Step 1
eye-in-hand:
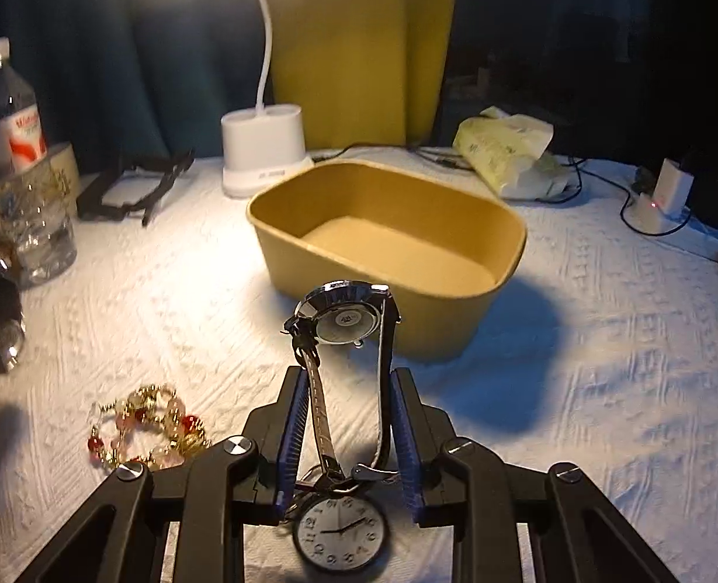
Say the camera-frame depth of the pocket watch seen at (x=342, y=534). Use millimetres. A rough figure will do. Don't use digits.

one hundred twenty-two millimetres

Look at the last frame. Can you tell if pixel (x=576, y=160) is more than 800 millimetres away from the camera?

no

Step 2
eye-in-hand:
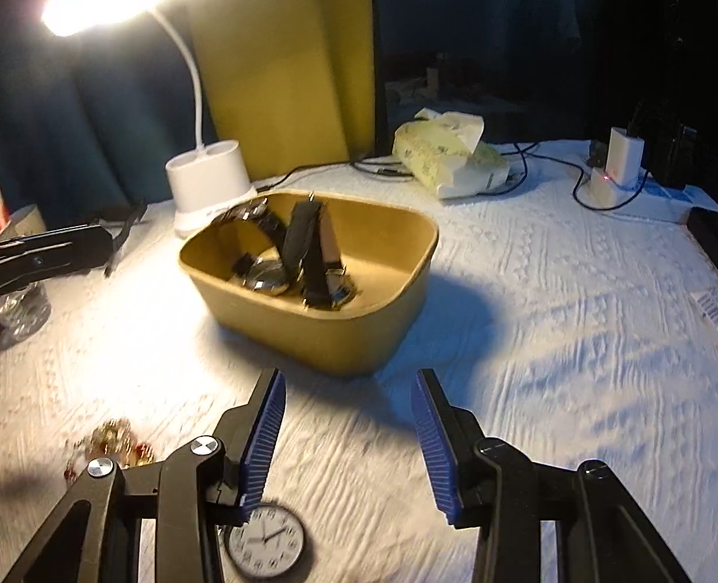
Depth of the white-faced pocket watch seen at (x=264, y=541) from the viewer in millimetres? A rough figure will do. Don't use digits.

one hundred twenty-eight millimetres

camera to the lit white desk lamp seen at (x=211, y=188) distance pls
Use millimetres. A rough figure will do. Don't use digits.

three hundred seventy-two millimetres

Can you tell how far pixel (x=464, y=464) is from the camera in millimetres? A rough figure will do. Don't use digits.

seventy-four millimetres

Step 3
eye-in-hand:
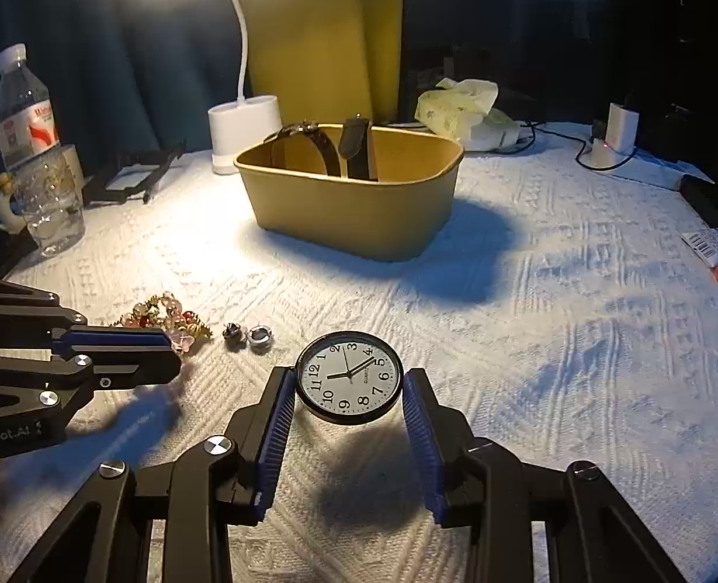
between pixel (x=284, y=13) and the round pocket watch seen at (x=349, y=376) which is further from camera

pixel (x=284, y=13)

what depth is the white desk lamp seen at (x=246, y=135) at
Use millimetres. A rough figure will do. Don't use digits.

three hundred ninety-nine millimetres

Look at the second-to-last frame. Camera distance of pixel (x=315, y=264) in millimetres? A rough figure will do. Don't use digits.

two hundred nineteen millimetres

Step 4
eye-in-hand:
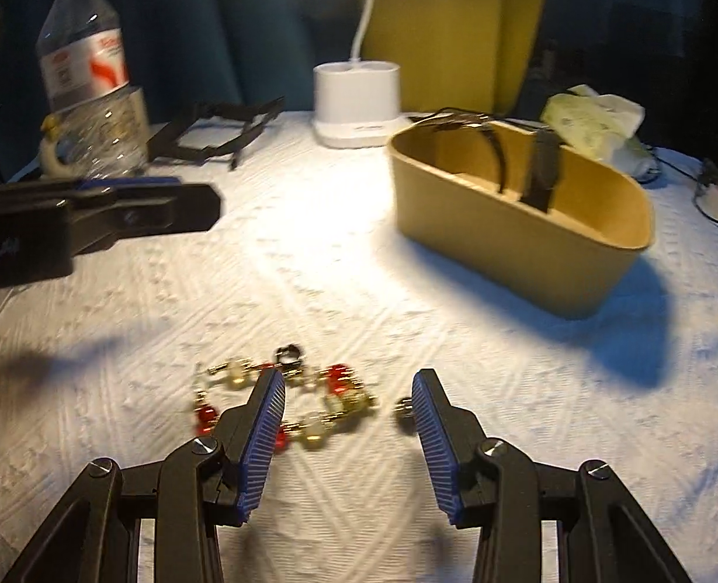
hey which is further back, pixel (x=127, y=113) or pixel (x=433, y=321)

pixel (x=127, y=113)

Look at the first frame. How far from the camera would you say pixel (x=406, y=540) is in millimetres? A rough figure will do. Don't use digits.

one hundred twenty-three millimetres

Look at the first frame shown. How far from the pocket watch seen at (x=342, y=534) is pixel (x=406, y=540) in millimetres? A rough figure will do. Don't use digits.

twenty-seven millimetres

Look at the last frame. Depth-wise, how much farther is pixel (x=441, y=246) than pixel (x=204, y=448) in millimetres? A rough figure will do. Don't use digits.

one hundred thirty-two millimetres

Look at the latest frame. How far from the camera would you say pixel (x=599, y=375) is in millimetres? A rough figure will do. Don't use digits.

one hundred forty-five millimetres

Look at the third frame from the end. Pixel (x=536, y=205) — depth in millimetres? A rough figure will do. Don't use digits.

three hundred thirty-six millimetres

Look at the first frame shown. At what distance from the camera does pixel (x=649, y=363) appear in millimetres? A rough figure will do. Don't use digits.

one hundred eighty-two millimetres

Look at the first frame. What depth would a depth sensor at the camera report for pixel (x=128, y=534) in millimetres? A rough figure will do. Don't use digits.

forty-six millimetres

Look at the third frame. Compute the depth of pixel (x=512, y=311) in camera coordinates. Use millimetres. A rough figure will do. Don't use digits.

one hundred eighty-six millimetres

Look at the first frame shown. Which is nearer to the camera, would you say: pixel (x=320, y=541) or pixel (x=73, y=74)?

pixel (x=320, y=541)

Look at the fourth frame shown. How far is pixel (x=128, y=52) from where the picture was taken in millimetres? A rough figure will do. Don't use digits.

three hundred thirty-three millimetres

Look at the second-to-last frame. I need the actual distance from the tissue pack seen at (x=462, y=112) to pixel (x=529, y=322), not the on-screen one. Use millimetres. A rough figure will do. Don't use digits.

two hundred seventy-eight millimetres

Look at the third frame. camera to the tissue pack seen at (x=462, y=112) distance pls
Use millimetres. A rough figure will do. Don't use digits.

three hundred fifty-two millimetres

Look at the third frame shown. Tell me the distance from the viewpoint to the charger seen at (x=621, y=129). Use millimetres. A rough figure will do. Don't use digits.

three hundred thirty-two millimetres

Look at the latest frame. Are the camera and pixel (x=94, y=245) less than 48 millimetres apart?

no

